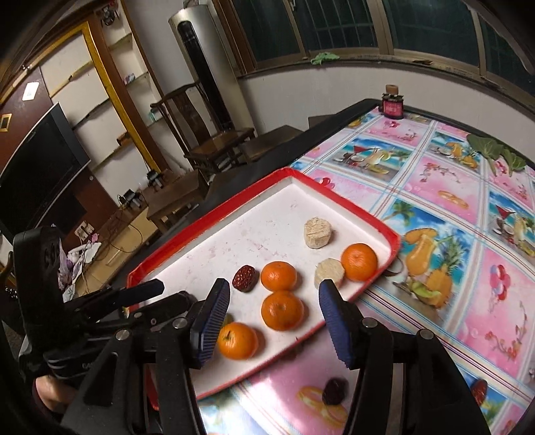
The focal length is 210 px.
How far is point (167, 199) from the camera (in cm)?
106.7
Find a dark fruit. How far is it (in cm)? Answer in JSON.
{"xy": [244, 280], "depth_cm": 20.6}
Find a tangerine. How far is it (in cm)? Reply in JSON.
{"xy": [359, 260], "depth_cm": 17.1}
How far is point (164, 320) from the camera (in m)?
0.135
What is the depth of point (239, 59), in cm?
140.9
